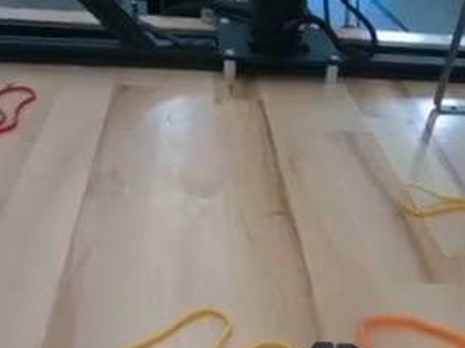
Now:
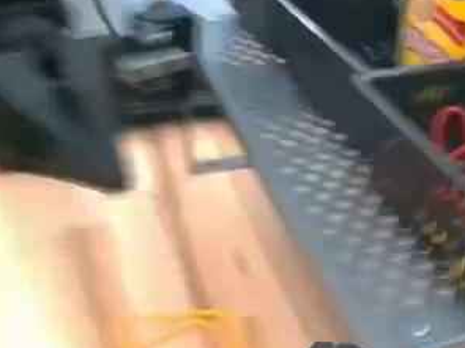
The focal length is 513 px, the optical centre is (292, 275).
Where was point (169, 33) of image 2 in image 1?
out of view
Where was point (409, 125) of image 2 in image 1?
out of view
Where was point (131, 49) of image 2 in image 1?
out of view
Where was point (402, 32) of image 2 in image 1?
out of view
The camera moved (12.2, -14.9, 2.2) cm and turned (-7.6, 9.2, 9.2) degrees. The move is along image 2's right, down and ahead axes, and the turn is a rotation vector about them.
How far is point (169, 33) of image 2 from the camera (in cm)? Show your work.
Same point in image 1: out of view, so can't triangulate
Depth ≈ 28.6 cm
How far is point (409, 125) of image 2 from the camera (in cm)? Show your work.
Same point in image 1: out of view, so can't triangulate
Depth ≈ 19.5 cm
